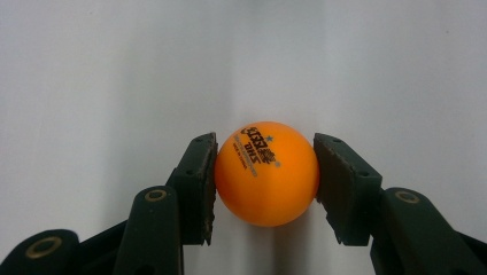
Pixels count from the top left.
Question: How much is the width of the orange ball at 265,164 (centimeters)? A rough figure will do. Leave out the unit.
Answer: 3

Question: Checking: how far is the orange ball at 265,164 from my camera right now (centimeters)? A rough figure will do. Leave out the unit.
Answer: 7

